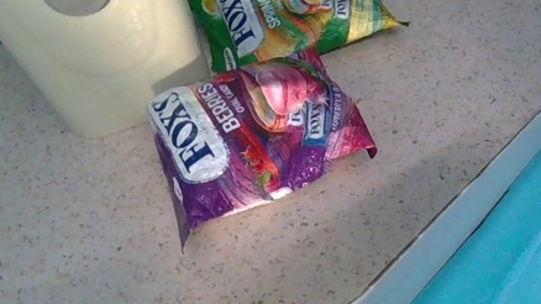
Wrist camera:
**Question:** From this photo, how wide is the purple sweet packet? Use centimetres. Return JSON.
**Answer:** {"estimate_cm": 12.9}

